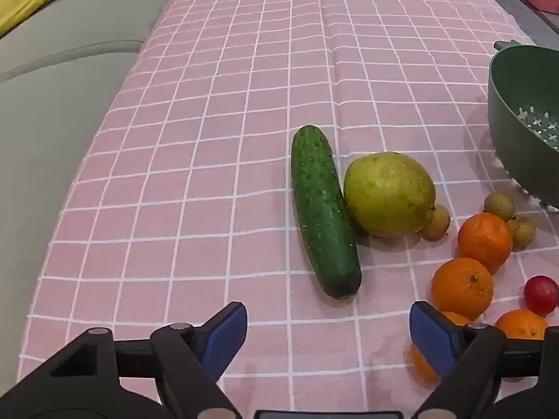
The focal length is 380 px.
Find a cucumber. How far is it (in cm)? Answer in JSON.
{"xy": [324, 221], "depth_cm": 26.1}
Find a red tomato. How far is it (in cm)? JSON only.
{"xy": [540, 289], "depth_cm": 24.2}
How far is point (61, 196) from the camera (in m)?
0.332
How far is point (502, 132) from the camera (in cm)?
28.9
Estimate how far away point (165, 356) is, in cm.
7.9
